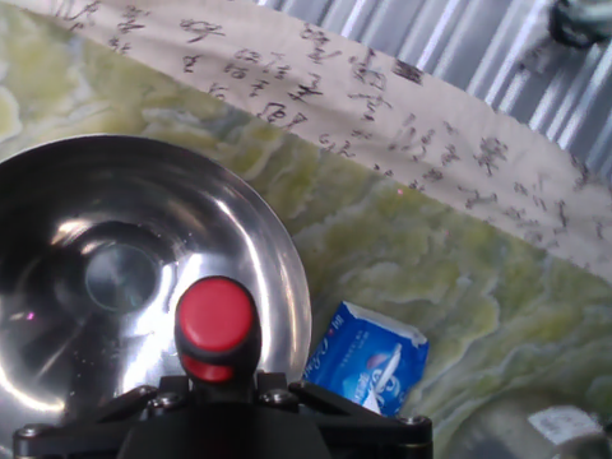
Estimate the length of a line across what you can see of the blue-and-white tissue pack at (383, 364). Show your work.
Physical size ≈ 10.3 cm
Edge pixels: (324, 336), (417, 380)
Size in the image = sqrt((417 - 324)^2 + (380 - 336)^2) = 103 px
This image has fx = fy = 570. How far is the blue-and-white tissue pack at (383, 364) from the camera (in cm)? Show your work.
Distance from the camera = focal length * physical size / size in the image = 570 * 10.3 / 103 = 57.0 cm
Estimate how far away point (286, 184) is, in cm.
53.5
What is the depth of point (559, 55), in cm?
56.4
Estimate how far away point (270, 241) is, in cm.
42.1
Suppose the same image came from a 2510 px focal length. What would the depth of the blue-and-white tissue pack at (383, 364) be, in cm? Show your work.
Distance from the camera = focal length * physical size / size in the image = 2510 * 10.3 / 103 = 251.0 cm
